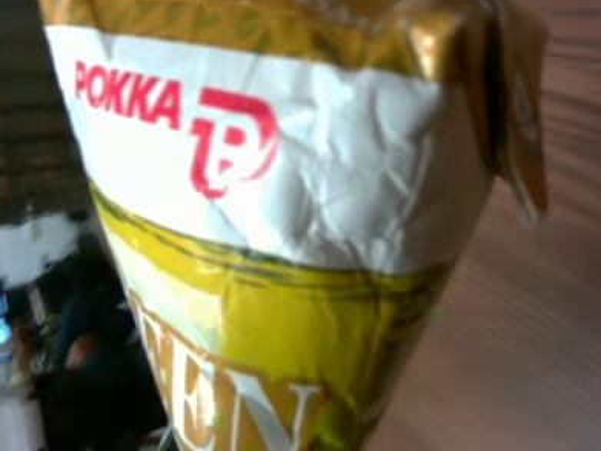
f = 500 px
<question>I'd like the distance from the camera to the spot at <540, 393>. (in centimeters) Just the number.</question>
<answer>20.2</answer>
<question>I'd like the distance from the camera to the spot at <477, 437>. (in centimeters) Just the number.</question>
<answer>22.9</answer>
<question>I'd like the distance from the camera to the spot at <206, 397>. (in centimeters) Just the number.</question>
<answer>5.9</answer>
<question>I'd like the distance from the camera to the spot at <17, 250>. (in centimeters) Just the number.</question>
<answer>307.1</answer>
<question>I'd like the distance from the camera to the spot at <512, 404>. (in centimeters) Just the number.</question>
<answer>21.2</answer>
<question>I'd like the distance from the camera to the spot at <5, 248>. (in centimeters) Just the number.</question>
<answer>305.1</answer>
